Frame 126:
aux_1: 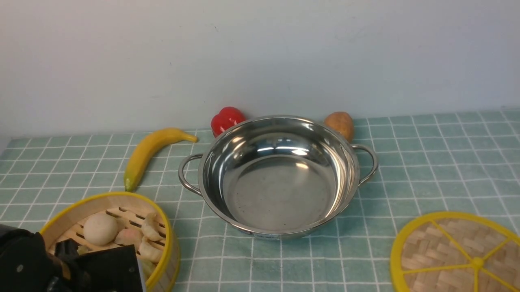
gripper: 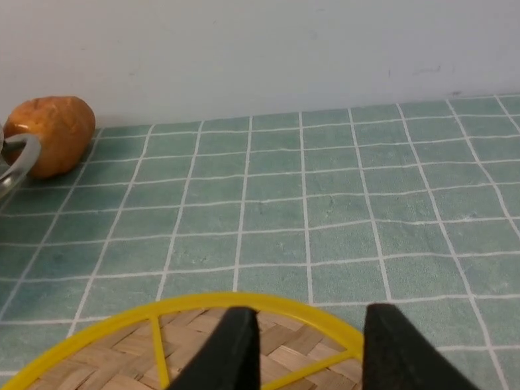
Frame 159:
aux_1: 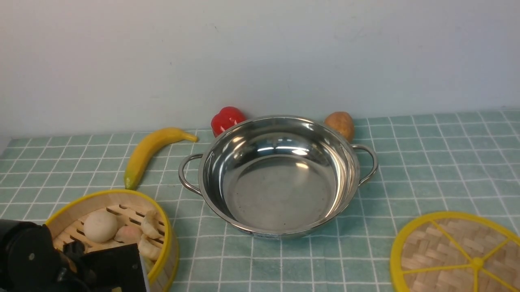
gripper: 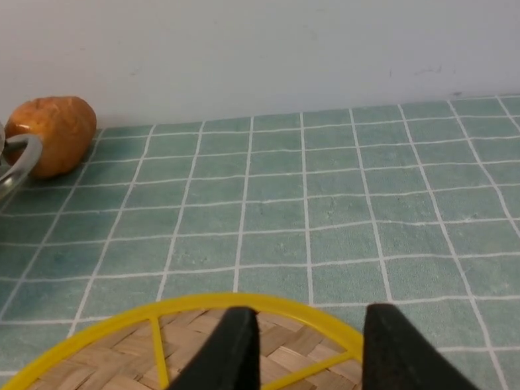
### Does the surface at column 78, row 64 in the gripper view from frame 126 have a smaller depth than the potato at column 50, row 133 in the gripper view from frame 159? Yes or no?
no

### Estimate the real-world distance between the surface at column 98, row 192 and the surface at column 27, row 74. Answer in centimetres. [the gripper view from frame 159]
14.5

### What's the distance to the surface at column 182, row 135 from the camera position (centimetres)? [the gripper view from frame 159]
51.3

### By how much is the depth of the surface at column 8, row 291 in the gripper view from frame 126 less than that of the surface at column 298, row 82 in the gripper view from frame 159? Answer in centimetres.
14.9

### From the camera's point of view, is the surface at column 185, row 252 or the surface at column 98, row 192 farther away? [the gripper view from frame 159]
surface at column 98, row 192

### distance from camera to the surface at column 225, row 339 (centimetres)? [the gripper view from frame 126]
8.8

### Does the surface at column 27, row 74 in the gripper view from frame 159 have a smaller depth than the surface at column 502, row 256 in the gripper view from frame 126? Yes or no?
no

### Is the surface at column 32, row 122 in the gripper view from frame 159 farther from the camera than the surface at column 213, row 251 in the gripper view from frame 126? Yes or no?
yes

